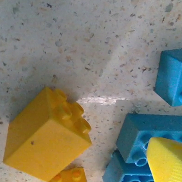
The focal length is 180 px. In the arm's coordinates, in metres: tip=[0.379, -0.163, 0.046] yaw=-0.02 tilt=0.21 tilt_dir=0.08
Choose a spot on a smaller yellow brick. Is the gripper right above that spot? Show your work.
Smaller yellow brick: at (69, 179)
Spot straight below the gripper: (68, 142)
Gap right in the picture ≈ 0.005 m
Gap up in the picture ≈ -0.063 m
Picture right, in the arm's axes = (cos(yaw), sin(yaw)) = (cos(-0.02), sin(-0.02)) = (1.000, -0.020)
Picture up, in the arm's axes = (-sin(yaw), cos(yaw)) = (0.020, 1.000)
Move = gap right × picture right + gap up × picture up = 0.005 × (1.000, -0.020) + (-0.063) × (0.020, 1.000) = (0.004, -0.063) m
Target = tip + move = (0.379, -0.163) + (0.004, -0.063) = (0.383, -0.226) m
Length of the move = √(0.004² + (-0.063)²) = 0.063 m
Lined up (within 0.02 m)? 0.063 ≥ 0.02, so no
